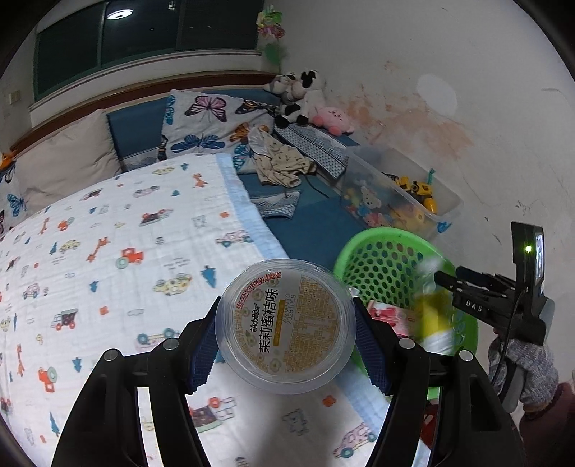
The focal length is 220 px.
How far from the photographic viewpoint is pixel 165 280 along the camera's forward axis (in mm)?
235

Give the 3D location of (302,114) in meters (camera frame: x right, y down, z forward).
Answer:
(0.079, -0.681, 1.016)

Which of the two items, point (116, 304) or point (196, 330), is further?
point (116, 304)

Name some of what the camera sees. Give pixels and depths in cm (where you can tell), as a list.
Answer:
- clear plastic jelly cup (288,323)
- blurred bottle (430,313): 25.7 cm
- green mesh basket (380,266)
- car-print blanket (108,252): 24.4 cm

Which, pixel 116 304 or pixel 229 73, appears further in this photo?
pixel 229 73

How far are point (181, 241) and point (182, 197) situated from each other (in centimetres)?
10.7

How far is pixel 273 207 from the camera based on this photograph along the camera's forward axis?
2.644 ft

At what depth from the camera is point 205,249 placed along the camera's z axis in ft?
0.909

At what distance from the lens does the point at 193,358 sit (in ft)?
0.225

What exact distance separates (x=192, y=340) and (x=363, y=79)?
3.957ft

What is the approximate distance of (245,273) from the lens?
0.116 meters

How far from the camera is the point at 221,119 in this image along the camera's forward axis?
0.928 m

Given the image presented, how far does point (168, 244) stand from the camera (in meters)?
0.272

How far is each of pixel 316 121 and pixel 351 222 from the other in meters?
0.582

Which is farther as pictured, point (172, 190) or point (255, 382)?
point (172, 190)

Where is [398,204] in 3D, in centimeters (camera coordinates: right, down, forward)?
(36.0, -12.9, 64.6)

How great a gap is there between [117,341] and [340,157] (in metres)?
0.961

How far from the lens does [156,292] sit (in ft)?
0.731
